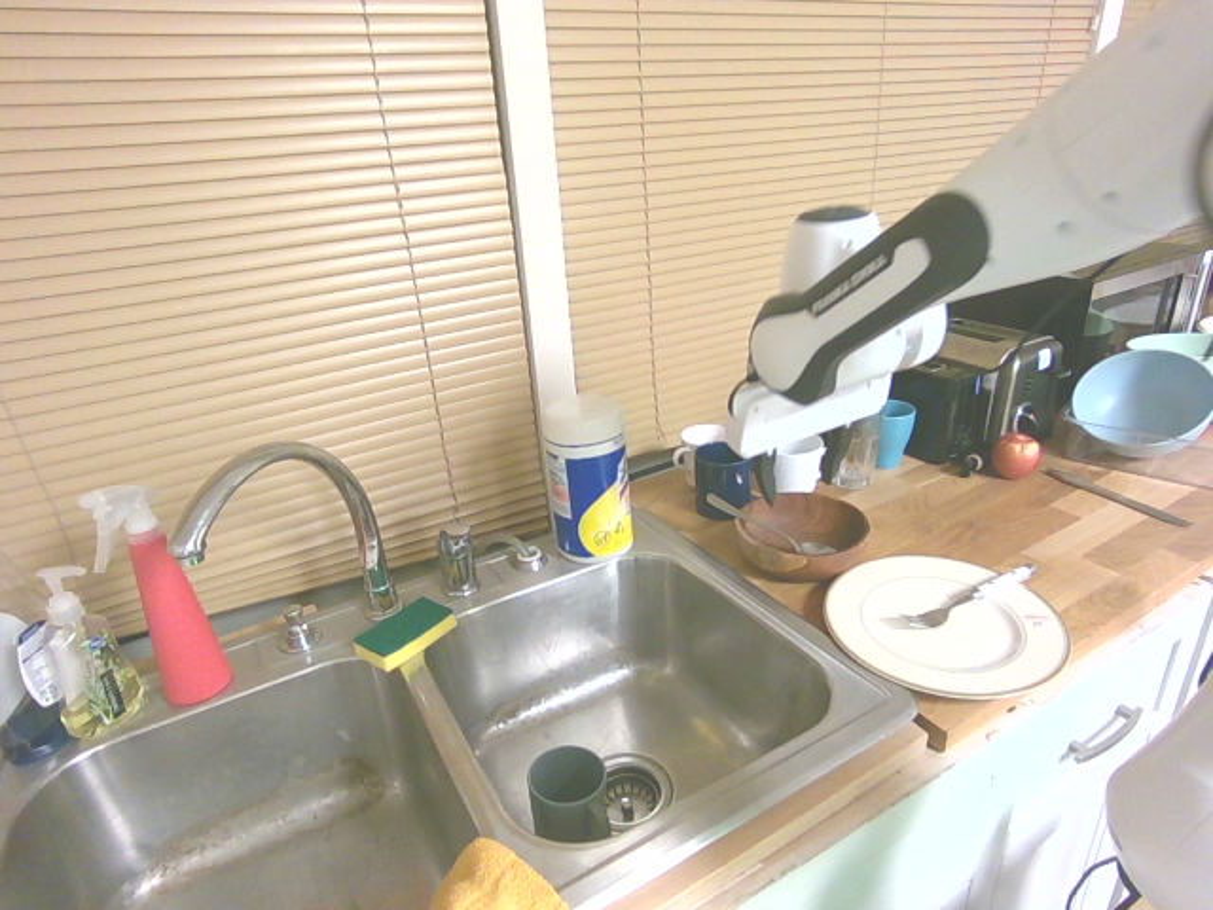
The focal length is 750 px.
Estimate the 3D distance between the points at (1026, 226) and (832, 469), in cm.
47.5
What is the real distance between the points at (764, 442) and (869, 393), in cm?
13.6
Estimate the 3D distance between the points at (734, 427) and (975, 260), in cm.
35.7
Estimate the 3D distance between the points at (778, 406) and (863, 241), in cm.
19.6
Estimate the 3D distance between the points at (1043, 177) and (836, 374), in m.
0.218
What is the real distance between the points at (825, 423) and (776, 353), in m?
0.237
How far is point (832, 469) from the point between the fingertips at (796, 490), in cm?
5.0
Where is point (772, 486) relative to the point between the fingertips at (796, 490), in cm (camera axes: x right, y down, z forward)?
-3.9, -0.6, -4.0
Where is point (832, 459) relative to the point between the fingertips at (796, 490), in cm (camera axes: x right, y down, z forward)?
3.8, -3.7, -2.0
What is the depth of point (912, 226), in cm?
50.4
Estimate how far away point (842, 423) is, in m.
0.868
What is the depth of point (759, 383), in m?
0.793
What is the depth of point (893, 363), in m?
0.657
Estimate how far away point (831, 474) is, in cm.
91.5
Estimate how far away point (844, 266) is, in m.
0.564
